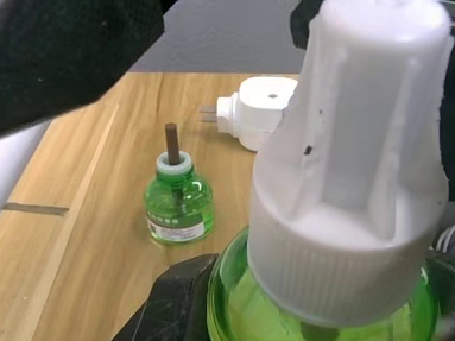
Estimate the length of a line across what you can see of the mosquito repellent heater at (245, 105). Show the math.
Physical span ~ 5.8 cm
Endpoints: (227, 134), (264, 76)
Apparent span = sqrt((264 - 227)**2 + (134 - 76)**2) = 69 px
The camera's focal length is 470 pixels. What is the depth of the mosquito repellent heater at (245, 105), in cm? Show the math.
Distance from the camera = focal length * physical span / apparent span = 470 * 5.8 / 69 = 39.5 cm
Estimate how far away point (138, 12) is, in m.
0.08
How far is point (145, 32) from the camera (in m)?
0.08
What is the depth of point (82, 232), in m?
0.30
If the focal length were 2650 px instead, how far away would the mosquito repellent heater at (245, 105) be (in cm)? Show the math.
Distance from the camera = focal length * physical span / apparent span = 2650 * 5.8 / 69 = 222.8 cm
